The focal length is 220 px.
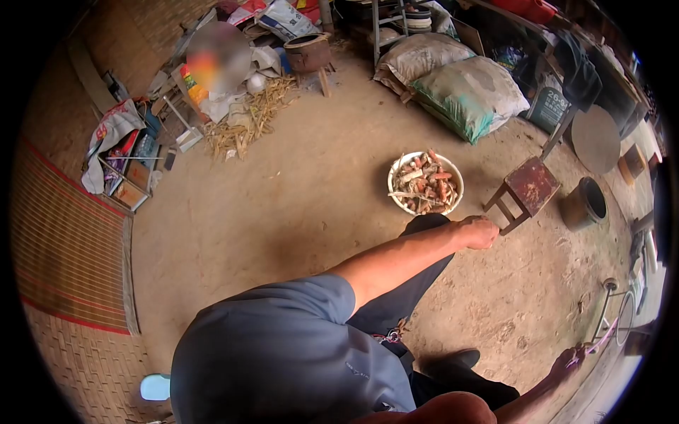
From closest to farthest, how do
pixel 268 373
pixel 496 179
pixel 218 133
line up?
pixel 268 373, pixel 496 179, pixel 218 133

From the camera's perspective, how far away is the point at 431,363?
0.685m

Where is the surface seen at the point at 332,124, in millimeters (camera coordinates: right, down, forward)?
(-55, -576, 1331)

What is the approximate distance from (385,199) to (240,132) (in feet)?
3.897

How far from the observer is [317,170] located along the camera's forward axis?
1204 millimetres

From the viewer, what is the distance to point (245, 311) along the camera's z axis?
159 millimetres

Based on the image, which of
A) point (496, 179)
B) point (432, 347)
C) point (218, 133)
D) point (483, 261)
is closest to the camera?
point (432, 347)

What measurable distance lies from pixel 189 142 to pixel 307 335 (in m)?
2.061

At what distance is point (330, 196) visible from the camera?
1.112 metres

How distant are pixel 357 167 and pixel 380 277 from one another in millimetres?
868

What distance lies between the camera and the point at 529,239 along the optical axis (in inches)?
31.25

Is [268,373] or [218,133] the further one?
[218,133]

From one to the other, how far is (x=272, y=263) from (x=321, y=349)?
0.871 m

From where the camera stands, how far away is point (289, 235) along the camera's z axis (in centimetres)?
107.5

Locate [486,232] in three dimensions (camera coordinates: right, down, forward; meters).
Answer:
(0.312, 0.040, 0.389)

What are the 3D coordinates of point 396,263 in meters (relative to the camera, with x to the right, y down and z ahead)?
(0.098, 0.088, 0.369)

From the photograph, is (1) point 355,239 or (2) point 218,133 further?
(2) point 218,133

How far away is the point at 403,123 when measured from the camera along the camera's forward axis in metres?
1.242

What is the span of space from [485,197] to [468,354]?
2.499 feet

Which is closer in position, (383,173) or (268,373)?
(268,373)

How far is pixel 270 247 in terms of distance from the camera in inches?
41.54

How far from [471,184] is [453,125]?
1.194 feet

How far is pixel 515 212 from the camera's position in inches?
34.41
